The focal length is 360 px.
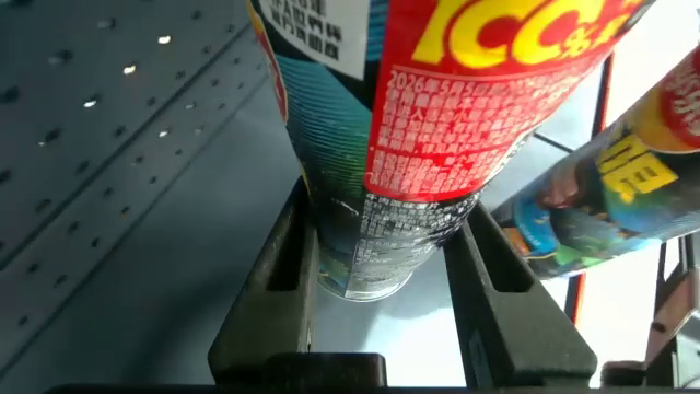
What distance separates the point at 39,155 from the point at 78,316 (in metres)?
0.094

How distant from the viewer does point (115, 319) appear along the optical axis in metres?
0.199

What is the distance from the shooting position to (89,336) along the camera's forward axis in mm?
193

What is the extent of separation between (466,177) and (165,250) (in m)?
0.208

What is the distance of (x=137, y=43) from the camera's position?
6.90 inches

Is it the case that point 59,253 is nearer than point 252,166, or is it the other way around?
point 59,253

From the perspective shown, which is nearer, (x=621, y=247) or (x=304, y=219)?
(x=304, y=219)

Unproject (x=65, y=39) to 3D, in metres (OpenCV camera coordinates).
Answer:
(-0.115, -0.066, 0.145)

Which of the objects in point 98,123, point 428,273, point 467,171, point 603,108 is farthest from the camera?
point 603,108

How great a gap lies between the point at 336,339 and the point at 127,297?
0.402 feet

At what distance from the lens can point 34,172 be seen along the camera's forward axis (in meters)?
0.156

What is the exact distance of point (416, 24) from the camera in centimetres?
4.1

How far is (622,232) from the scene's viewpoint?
0.565ft

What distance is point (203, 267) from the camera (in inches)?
8.67

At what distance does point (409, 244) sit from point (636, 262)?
10.99 inches

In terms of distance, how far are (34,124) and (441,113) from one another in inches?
6.84

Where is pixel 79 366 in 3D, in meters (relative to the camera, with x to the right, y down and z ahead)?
(-0.141, 0.085, 0.186)

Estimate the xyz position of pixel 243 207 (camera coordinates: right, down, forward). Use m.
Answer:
(-0.072, 0.004, 0.242)

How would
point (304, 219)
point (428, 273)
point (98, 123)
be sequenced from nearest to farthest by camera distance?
point (304, 219) < point (98, 123) < point (428, 273)

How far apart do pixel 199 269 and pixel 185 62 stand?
12.3cm

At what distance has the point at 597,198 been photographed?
17.3cm

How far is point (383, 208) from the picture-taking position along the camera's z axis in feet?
0.243

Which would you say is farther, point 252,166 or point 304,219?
point 252,166
